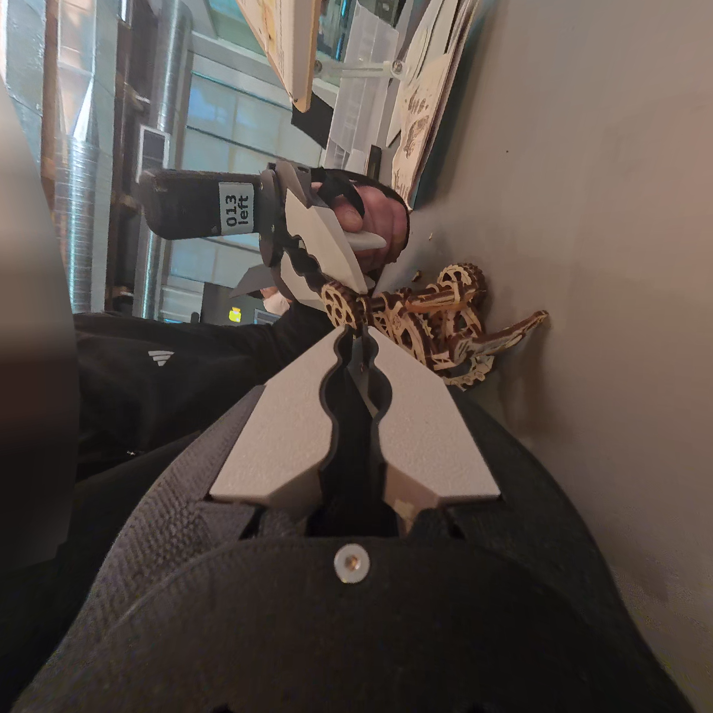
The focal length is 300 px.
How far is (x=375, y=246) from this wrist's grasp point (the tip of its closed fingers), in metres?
0.073

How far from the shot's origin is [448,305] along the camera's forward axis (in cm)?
15.0

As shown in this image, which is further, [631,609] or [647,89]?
[647,89]

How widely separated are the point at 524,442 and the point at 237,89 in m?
6.193

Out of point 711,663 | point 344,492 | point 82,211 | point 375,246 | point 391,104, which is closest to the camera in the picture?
point 711,663

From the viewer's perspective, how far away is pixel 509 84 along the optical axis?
8.05 inches

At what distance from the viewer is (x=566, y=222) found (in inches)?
5.46

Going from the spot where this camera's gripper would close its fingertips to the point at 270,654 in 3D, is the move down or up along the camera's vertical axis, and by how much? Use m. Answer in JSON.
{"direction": "down", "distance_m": 0.055}

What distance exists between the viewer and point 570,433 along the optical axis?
117mm

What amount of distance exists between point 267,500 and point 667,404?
11.7 cm

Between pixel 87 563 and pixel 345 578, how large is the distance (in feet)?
0.759

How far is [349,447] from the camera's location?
31.4cm

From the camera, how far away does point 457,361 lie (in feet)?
0.462

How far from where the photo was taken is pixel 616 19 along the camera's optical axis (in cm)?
13.3

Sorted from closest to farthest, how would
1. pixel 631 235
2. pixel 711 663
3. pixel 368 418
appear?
pixel 711 663, pixel 631 235, pixel 368 418

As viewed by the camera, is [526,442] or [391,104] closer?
[526,442]

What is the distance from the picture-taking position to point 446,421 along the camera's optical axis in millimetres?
82

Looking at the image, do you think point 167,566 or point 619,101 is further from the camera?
point 619,101

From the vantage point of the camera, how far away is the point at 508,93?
0.669ft

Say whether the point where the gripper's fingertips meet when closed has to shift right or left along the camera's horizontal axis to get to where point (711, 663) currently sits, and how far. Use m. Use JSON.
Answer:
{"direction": "right", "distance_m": 0.086}

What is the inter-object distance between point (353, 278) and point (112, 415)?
25.3 cm

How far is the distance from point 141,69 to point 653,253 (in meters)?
5.626

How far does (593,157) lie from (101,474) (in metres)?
0.358

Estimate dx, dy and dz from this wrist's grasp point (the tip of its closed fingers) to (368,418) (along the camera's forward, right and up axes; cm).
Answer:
(20.4, 1.4, -8.9)

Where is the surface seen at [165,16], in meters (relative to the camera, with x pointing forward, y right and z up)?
(3.590, -2.293, 4.076)

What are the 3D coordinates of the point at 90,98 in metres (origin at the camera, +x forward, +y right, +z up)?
(2.601, -2.310, 2.246)

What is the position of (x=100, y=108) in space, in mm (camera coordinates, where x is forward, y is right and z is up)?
(2722, -2330, 2259)
